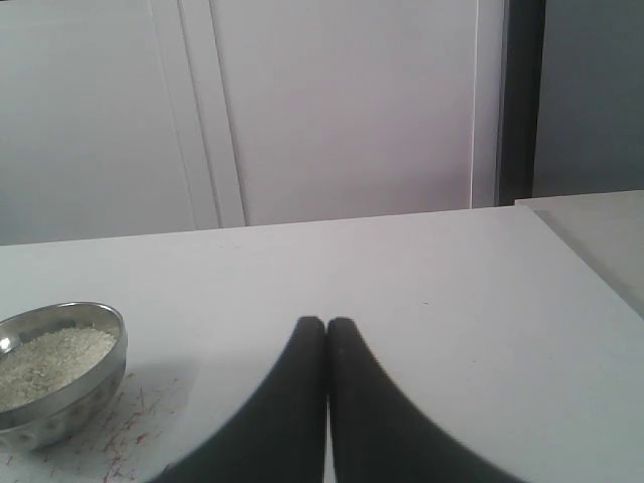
<question>Depth to pixel 327,152, please. Use m. Leave out the unit.</question>
<answer>0.933</answer>
<question>For my depth test, please say which of the bowl and pixel 56,263 is the farther object.</question>
<answer>pixel 56,263</answer>
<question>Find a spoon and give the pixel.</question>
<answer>No spoon in this image.</answer>
<question>How far is pixel 572,232 from pixel 108,466 in m? Leave out the unit.</question>
<answer>0.597</answer>
